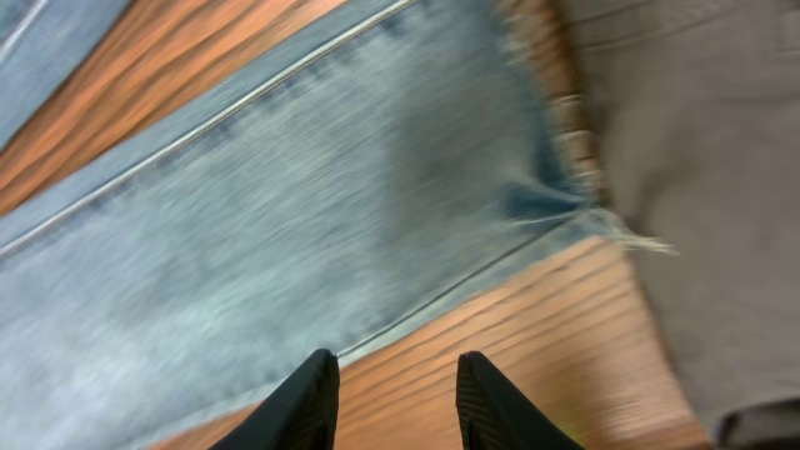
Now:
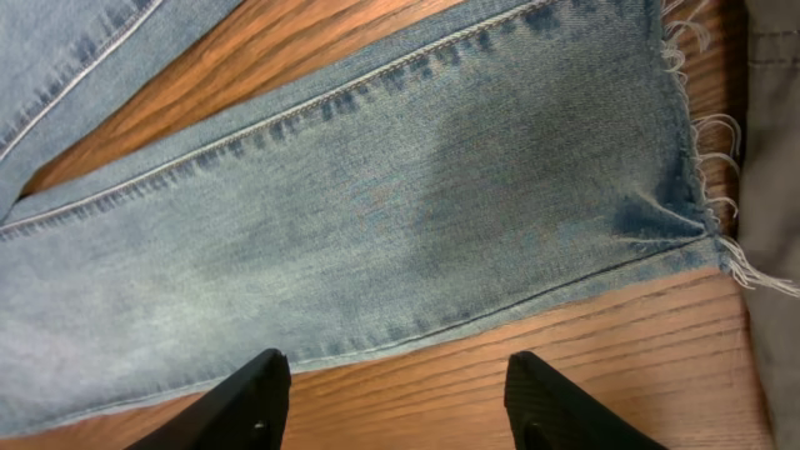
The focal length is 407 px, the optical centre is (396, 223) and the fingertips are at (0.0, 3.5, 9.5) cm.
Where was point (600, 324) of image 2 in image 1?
[517, 306]
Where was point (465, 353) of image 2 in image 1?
[402, 355]
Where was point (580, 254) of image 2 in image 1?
[480, 243]
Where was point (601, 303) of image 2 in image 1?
[513, 285]
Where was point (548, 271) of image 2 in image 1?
[456, 264]
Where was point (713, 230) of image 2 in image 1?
[592, 201]
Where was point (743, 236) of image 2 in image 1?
[614, 204]
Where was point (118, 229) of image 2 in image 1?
[16, 291]
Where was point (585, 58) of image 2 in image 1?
[446, 56]
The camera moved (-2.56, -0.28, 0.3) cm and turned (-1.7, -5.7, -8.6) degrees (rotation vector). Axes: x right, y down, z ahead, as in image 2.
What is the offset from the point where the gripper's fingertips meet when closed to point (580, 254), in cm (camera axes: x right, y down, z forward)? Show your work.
Same point in image 1: (480, 243)
Lens distortion: small
Corrected for the turn = (480, 243) rotated by (1.7, 5.7, 8.6) degrees = (520, 247)
Shift in x = 520 - 580 = -60 px
Pixels from centre = 520 - 396 = 124 px
Depth = (focal length · move right - pixels from centre · move ahead) / shift = (407 · (-2.56) - 124 · 0.3) / (-60) = (-1041.92 - 37.2) / (-60) = -1079.12 / (-60) = 18.0 cm
Right of the camera = (x - centre x) · depth / focal length = (580 - 396) · 18.0 / 407 = 8.1 cm
Down from the camera = (y - centre y) · depth / focal length = (254 - 223) · 18.0 / 407 = 1.4 cm
From the fingertips = (right, down, depth) - fingertips = (8.1, 1.4, 18.0) - (0.0, 3.5, 9.5) = (8.1, -2.1, 8.5) cm
Would the fingertips close on that exact spot? no
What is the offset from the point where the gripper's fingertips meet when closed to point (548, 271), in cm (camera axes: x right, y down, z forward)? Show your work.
Same point in image 1: (456, 264)
Lens distortion: small
Corrected for the turn = (456, 264) rotated by (1.7, 5.7, 8.6) degrees = (492, 264)
Shift in x = 492 - 548 = -56 px
Pixels from centre = 492 - 396 = 96 px
Depth = (focal length · move right - pixels from centre · move ahead) / shift = (407 · (-2.56) - 96 · 0.3) / (-56) = (-1041.92 - 28.8) / (-56) = -1070.72 / (-56) = 19.1 cm
Right of the camera = (x - centre x) · depth / focal length = (548 - 396) · 19.1 / 407 = 7.1 cm
Down from the camera = (y - centre y) · depth / focal length = (271 - 223) · 19.1 / 407 = 2.3 cm
From the fingertips = (right, down, depth) - fingertips = (7.1, 2.3, 19.1) - (0.0, 3.5, 9.5) = (7.1, -1.2, 9.6) cm
Would the fingertips close on that exact spot? no
